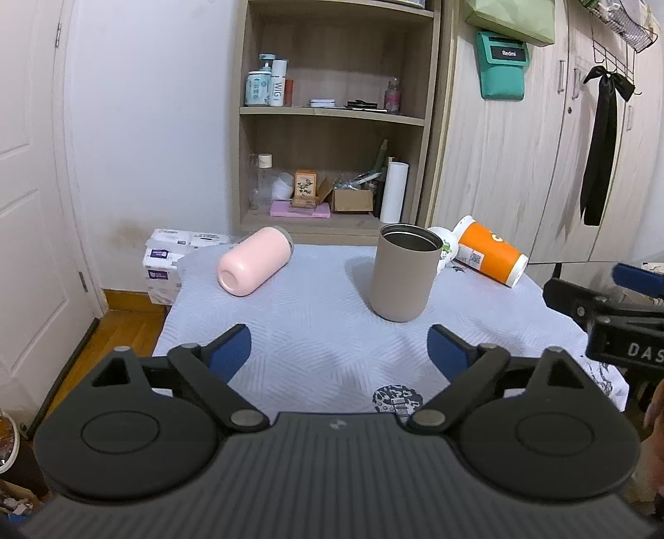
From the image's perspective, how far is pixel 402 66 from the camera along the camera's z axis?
0.848m

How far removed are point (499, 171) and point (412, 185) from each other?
243 mm

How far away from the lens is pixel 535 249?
33.31 inches

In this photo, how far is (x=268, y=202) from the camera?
3.073ft

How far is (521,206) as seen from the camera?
0.771 meters

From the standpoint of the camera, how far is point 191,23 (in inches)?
30.92

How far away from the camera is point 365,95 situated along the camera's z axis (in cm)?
91.6

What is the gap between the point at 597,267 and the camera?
3.128 feet

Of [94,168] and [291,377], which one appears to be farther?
[94,168]

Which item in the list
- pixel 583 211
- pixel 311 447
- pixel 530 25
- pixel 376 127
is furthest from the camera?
pixel 376 127

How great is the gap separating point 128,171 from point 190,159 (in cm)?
28.9

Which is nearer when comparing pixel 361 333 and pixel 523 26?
pixel 361 333

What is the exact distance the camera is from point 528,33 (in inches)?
18.00

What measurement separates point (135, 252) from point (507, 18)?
154.6 cm

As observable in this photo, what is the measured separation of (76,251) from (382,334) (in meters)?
1.382

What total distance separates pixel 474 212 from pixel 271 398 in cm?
71.5

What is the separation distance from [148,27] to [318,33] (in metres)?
0.663

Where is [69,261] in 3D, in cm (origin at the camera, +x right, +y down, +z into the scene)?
(-115.0, 2.4, 97.3)

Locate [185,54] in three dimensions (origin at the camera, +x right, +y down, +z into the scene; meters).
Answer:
(-0.538, -0.723, 0.841)

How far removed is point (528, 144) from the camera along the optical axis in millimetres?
684

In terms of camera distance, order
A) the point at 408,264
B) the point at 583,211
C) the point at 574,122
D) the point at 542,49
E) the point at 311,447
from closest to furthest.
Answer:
the point at 311,447 < the point at 408,264 < the point at 542,49 < the point at 574,122 < the point at 583,211

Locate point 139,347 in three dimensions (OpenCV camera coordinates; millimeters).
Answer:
(-861, 401, 1121)

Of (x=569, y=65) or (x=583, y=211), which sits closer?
(x=569, y=65)
